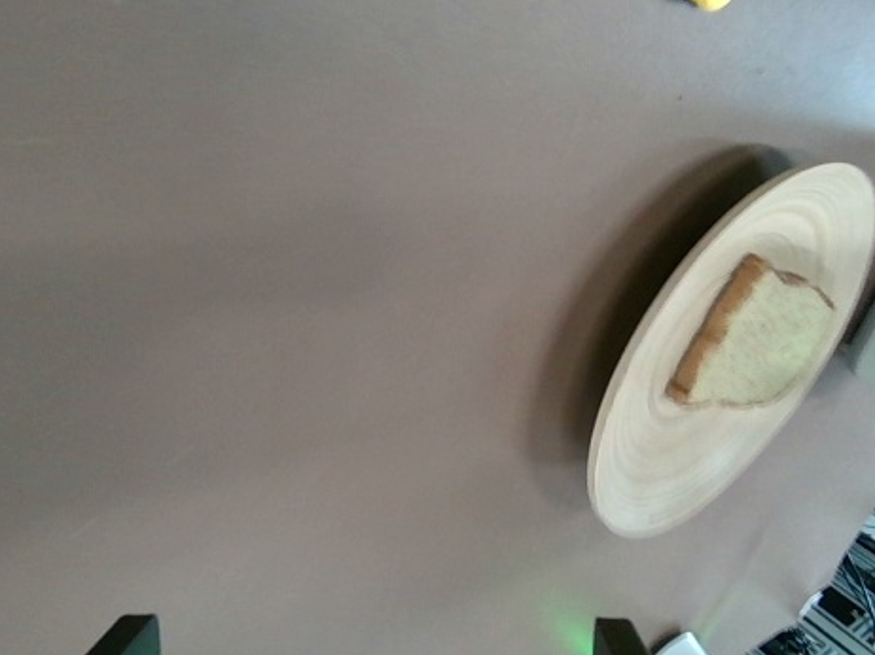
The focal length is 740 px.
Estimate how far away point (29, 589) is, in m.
0.295
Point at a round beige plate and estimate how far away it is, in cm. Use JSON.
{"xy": [663, 459], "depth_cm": 55.0}
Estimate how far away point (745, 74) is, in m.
0.413
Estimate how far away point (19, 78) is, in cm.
20.5
